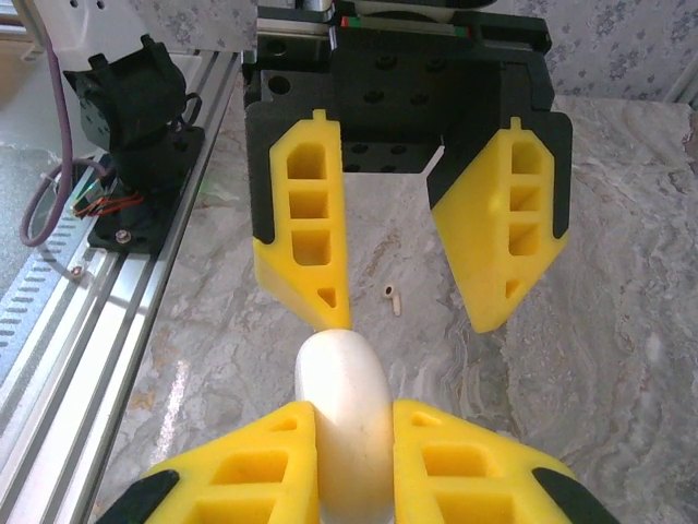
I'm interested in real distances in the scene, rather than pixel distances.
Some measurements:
Q1. Calculate the distance from the spot at pixel 490,214 to the spot at pixel 326,292. Roughly is fine. Write numbers in words.
A1. sixty-one millimetres

Q2. Compute the norm of the vector from the spot at pixel 180,277 to the spot at pixel 525,84. Roughly is fine. Write numbers in words.
A2. three hundred forty-six millimetres

Q3. Depth of the spot at pixel 490,214 from the viewer? Roughly is fine. Write numbers in words.
A3. one hundred forty-one millimetres

Q4. Is the spot at pixel 370,26 less than 300 millimetres away from where the picture was taken? Reply YES or NO.
A4. YES

Q5. what depth is the spot at pixel 525,84 at
Roughly is fine. Write numbers in words.
A5. one hundred forty-two millimetres

Q6. Tell me the distance from the viewpoint to the spot at pixel 409,296. Roughly is fine. Write numbers in words.
A6. four hundred two millimetres

Q7. please estimate depth for the spot at pixel 180,277
Roughly is fine. Write numbers in words.
A7. four hundred millimetres

Q8. Would the spot at pixel 430,44 be more than 60 millimetres from the camera in this shot? Reply YES or NO.
A8. YES

